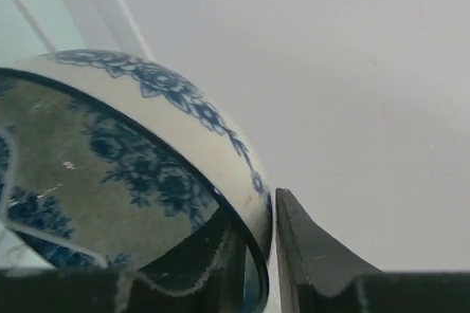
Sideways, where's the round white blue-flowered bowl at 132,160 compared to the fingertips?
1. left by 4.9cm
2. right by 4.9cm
1.
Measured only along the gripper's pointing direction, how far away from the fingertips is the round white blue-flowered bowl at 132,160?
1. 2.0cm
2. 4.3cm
1.
